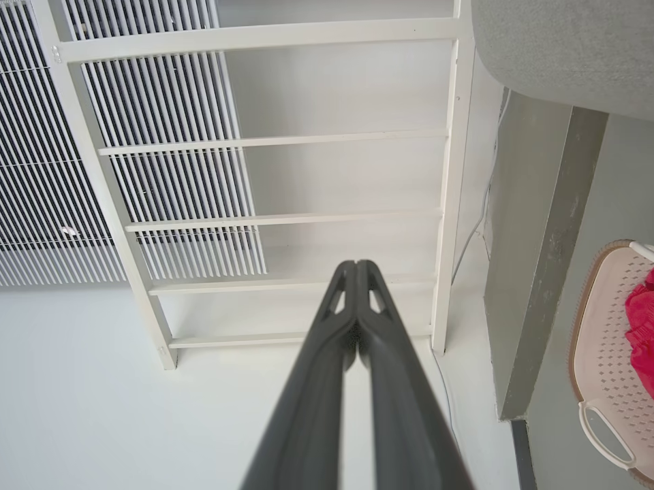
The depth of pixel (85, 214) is 1.05m.
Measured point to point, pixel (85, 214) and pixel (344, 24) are 0.94m apart.
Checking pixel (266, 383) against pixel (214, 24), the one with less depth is pixel (214, 24).
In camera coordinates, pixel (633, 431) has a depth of 0.43m.
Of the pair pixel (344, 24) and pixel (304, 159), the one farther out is pixel (304, 159).
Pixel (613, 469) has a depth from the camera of 0.59m.
